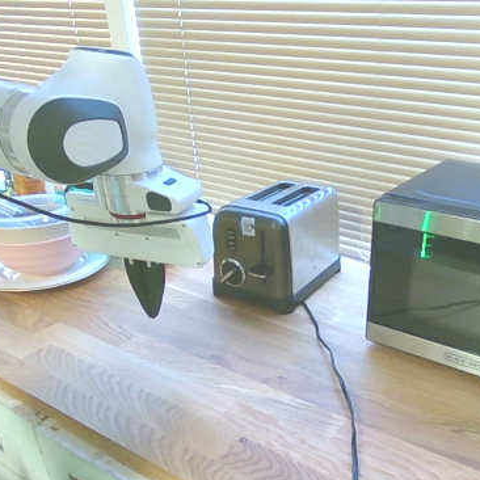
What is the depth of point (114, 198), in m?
0.618
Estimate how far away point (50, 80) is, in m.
0.521
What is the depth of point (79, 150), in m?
0.519
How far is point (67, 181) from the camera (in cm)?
53.5
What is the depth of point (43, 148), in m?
0.500
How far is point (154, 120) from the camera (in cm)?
60.6
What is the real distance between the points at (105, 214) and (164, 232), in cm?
8.2
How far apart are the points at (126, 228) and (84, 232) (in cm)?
6.6
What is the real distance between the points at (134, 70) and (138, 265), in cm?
24.7
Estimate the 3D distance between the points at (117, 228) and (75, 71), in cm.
19.9
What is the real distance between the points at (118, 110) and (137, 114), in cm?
3.5
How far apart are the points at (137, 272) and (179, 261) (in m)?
0.078
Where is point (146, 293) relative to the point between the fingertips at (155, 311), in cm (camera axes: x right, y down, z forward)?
-0.4, -2.6, -2.8
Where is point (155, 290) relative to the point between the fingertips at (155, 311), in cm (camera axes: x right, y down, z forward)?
1.1, -2.9, -3.6
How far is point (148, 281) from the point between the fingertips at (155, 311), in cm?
5.9
